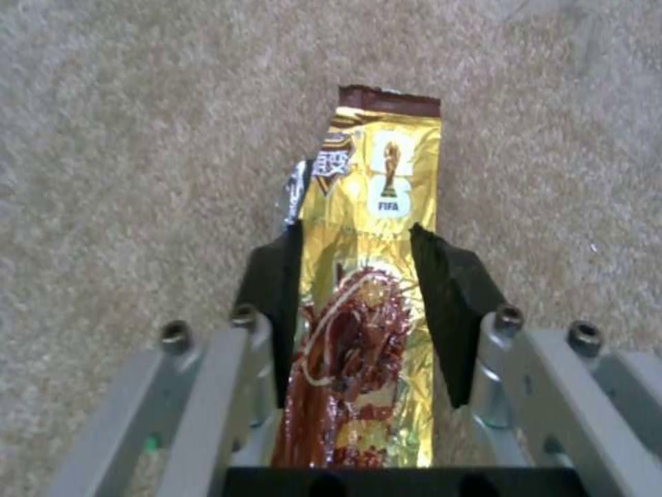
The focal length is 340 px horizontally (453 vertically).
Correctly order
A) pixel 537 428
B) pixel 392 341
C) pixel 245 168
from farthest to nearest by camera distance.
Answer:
pixel 245 168 > pixel 392 341 > pixel 537 428

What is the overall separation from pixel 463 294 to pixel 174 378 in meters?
0.073

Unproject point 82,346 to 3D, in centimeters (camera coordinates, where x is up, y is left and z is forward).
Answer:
(-3.0, 10.6, 14.1)

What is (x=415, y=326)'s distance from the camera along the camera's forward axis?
0.443 feet

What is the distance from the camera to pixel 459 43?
0.196 metres

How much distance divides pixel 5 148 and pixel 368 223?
0.571 feet

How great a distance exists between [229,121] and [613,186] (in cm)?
20.7

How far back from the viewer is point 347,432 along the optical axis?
125 millimetres

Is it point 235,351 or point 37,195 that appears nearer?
point 235,351

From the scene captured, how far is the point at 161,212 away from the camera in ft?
0.519

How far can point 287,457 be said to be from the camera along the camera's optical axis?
0.403 ft

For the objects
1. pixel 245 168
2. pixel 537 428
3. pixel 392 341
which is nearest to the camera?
pixel 537 428

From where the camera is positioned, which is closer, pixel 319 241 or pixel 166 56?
pixel 319 241

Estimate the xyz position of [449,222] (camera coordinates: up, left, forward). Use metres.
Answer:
(0.010, -0.059, 0.171)

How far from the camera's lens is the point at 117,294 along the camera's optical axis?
14.7 centimetres

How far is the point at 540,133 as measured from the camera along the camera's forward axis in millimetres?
188

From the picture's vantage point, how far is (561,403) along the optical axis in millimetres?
62

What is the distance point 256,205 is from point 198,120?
47mm

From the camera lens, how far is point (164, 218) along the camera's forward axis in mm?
158

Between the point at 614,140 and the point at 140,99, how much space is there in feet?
0.846

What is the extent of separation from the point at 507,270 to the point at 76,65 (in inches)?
9.16

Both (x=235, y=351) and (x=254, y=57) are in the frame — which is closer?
(x=235, y=351)

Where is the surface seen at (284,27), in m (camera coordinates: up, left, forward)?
(0.093, 0.027, 0.186)
